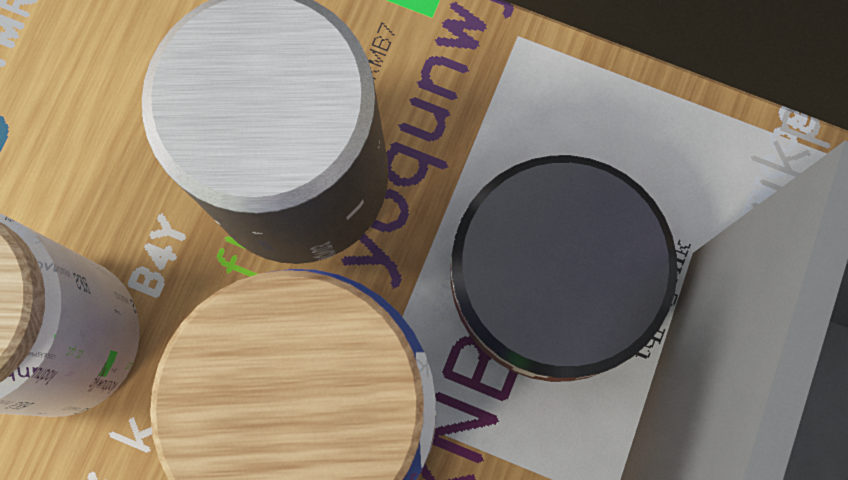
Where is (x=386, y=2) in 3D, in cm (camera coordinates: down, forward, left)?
(-10.1, 46.9, 1.6)

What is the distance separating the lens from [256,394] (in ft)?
0.984

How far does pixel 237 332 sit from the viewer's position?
0.303m

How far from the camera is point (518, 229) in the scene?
1.362 feet

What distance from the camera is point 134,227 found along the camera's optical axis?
453 mm

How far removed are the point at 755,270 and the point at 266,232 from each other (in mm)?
160

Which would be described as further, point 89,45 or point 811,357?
point 89,45

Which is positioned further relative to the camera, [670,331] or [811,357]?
[670,331]

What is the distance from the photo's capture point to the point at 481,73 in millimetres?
463

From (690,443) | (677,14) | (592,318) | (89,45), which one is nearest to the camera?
(690,443)

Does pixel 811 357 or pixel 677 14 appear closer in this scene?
pixel 811 357

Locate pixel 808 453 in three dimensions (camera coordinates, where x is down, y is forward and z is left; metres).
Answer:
(0.083, 0.430, -0.149)

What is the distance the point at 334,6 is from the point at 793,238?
240 mm

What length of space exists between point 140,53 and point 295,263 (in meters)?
0.113

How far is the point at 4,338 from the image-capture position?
32.6 cm

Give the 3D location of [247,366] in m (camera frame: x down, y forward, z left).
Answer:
(0.034, 0.301, 0.048)

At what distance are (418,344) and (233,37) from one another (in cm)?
11.5

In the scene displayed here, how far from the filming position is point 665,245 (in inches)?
16.27

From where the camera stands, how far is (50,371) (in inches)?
14.02

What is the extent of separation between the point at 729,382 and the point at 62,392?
0.731ft

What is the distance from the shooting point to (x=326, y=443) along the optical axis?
0.976 feet

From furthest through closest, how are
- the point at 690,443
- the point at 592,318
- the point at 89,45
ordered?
the point at 89,45
the point at 592,318
the point at 690,443

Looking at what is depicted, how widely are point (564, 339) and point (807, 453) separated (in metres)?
0.110
